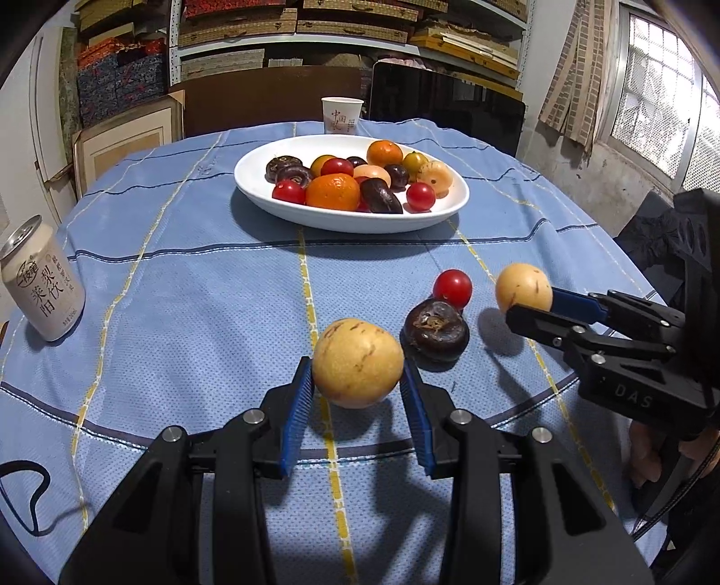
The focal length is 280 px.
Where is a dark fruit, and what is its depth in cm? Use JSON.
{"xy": [433, 330], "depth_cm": 15.3}
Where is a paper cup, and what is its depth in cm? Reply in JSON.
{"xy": [341, 112], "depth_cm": 38.3}
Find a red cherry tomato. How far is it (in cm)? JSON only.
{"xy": [453, 285], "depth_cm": 17.4}
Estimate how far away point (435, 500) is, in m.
0.104
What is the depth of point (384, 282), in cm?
20.3
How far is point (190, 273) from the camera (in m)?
0.189
